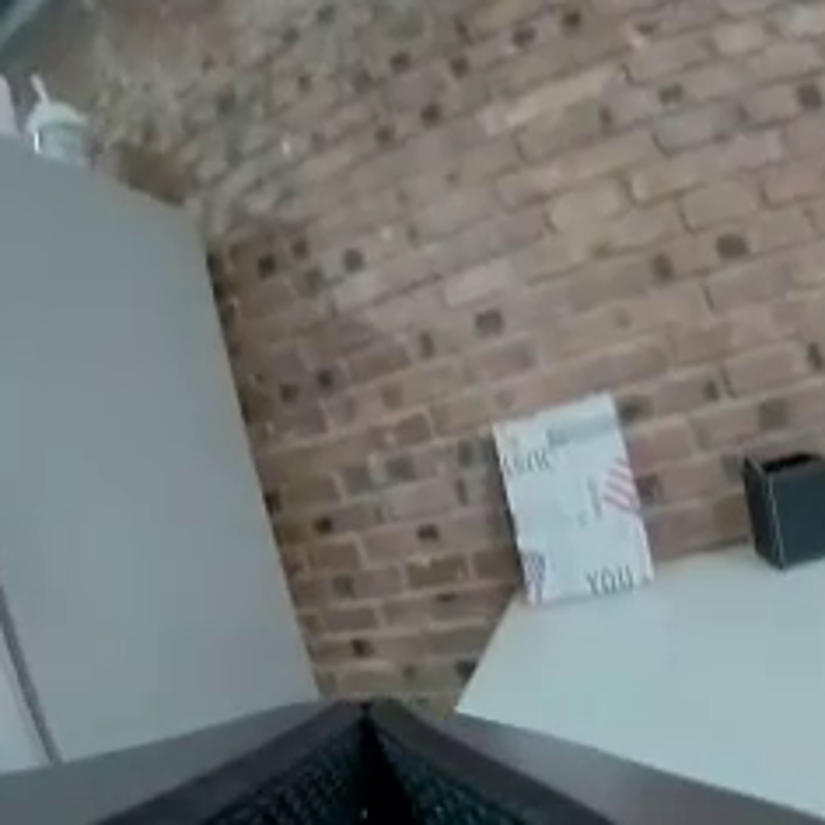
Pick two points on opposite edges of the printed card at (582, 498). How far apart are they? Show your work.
True size ~ 16.8 cm
Edges: (512, 515), (635, 487)
Apparent size = sqrt((635 - 512)**2 + (515 - 487)**2) = 126 px
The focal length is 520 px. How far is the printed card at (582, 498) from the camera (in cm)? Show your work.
Depth = focal length * true size / apparent size = 520 * 16.8 / 126 = 69.3 cm
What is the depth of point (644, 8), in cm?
60.0
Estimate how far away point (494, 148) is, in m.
0.724
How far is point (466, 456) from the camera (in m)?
0.799
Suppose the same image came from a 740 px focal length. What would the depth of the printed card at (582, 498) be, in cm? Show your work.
Depth = focal length * true size / apparent size = 740 * 16.8 / 126 = 98.7 cm
